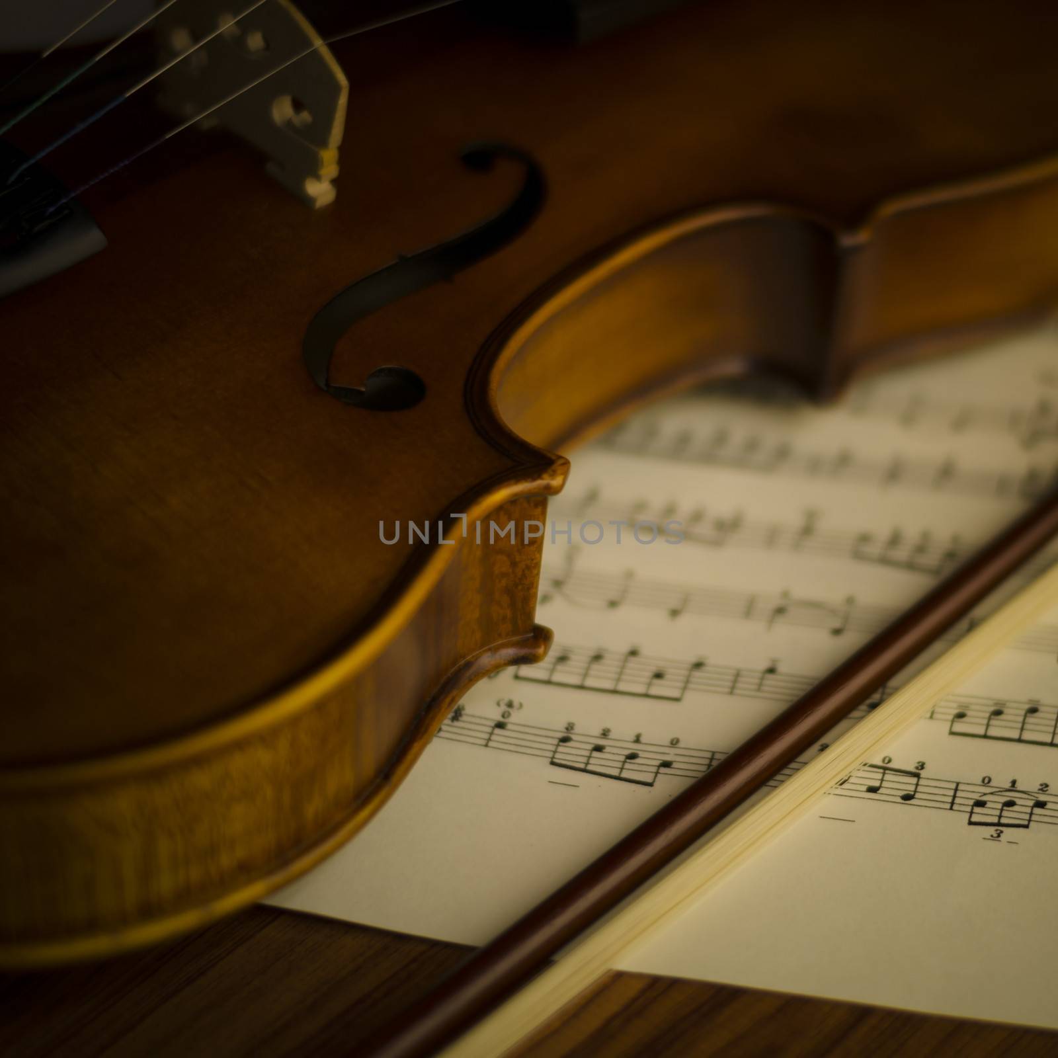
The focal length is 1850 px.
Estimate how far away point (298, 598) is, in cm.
33.9
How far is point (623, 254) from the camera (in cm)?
42.7
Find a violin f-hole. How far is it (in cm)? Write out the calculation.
Location: (414, 280)
Opposite edges: (325, 391), (532, 160)
Apparent size = sqrt((532 - 325)**2 + (391 - 160)**2) = 310 px
Real size ~ 6.8 cm
Depth = focal length * real size / apparent size = 1850 * 6.8 / 310 = 40.6 cm
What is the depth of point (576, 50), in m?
0.488
